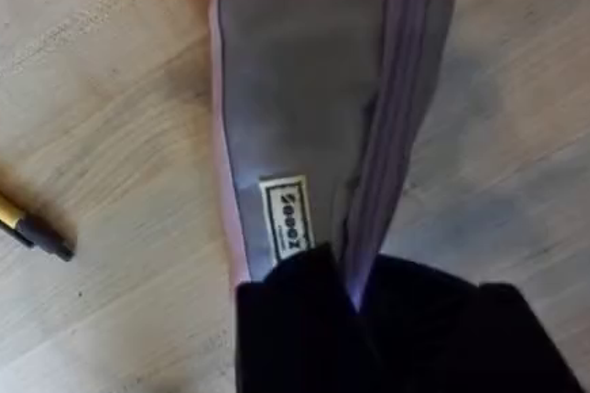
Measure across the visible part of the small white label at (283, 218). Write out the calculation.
Actual span ≈ 1.9 cm
Opposite edges: (267, 221), (310, 215)
Apparent span = √((310 − 267)² + (221 − 215)²) = 43 px
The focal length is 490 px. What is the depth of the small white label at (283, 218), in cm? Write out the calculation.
Depth = focal length × actual span ÷ apparent span = 490 × 1.9 ÷ 43 = 21.7 cm
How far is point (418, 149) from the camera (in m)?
0.253
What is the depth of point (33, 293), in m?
0.281
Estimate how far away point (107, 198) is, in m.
0.269
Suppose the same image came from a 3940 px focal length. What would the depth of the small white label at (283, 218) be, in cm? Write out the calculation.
Depth = focal length × actual span ÷ apparent span = 3940 × 1.9 ÷ 43 = 174.1 cm
